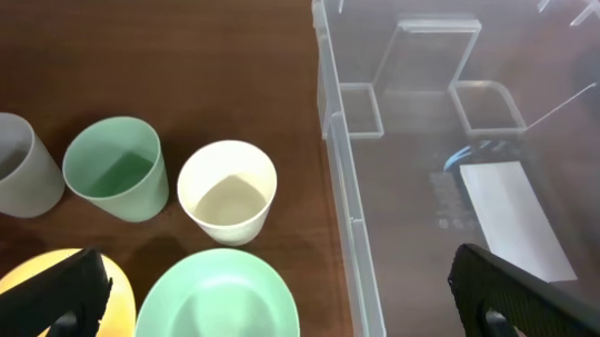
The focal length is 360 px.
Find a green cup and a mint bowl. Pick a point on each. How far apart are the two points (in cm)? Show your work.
Green cup: at (118, 168), depth ≈ 35.5 cm
Mint bowl: at (218, 293), depth ≈ 31.5 cm
Gap in the image plane ≈ 15.0 cm
Depth gap = 35.5 - 31.5 = 4.0 cm
Straight-line distance = √(gap in the image plane² + depth gap²) = √(15.0² + 4.0²) = 15.5 cm
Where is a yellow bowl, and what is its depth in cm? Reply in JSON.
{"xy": [120, 301], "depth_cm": 29.4}
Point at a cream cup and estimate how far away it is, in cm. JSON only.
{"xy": [227, 191], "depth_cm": 35.7}
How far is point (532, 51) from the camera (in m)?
0.41
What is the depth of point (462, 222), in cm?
36.3
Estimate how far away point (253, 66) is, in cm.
47.2
